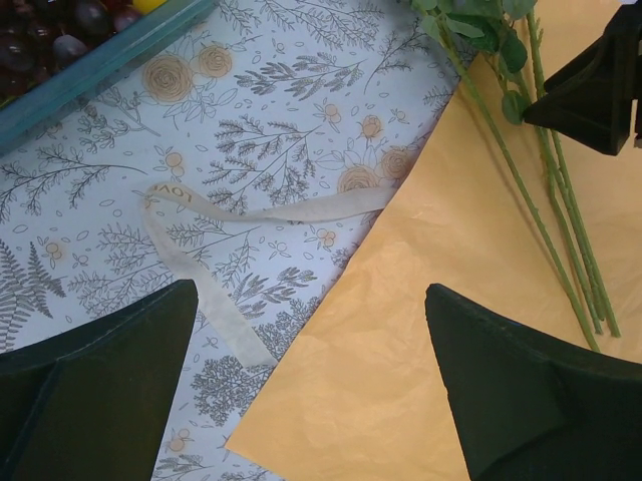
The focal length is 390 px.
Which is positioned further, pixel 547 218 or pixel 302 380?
pixel 547 218

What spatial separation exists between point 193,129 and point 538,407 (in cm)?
31.0

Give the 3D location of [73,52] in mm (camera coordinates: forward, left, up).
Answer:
(238, 147, 117)

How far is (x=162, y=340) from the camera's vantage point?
0.118 meters

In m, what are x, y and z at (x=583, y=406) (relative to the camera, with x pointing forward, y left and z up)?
(0.062, -0.043, -0.026)

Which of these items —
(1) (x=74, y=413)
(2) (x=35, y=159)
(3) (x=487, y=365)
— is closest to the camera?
(1) (x=74, y=413)

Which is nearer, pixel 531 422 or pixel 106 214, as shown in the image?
pixel 531 422

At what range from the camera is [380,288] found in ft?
1.151

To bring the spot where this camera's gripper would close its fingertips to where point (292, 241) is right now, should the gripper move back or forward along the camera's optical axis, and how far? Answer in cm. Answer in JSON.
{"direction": "forward", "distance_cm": 18.8}

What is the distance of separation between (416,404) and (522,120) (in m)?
0.275

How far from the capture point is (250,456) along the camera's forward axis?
0.337 meters

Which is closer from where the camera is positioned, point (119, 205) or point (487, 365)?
point (487, 365)

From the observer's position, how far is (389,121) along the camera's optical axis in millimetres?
349

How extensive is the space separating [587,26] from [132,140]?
0.435m

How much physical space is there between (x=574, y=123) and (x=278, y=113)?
0.758 feet

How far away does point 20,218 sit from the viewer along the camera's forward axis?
0.301m

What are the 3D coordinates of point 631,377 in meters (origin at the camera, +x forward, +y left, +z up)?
(0.062, -0.051, -0.021)

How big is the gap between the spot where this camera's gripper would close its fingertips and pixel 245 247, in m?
0.191

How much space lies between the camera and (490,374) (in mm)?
95

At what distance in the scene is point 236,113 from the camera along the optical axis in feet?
1.071

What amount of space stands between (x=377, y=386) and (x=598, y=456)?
1.008 ft

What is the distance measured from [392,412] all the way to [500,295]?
149 mm

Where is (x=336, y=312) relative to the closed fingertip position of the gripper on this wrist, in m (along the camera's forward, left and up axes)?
(0.195, -0.022, -0.041)

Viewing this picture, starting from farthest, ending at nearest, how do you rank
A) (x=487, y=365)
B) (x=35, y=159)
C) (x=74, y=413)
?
(x=35, y=159), (x=487, y=365), (x=74, y=413)

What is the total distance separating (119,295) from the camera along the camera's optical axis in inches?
12.41

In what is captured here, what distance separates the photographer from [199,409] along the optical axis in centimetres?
32.9

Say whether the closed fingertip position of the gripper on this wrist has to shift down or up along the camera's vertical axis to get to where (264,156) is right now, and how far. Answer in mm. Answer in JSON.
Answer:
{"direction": "up", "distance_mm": 91}
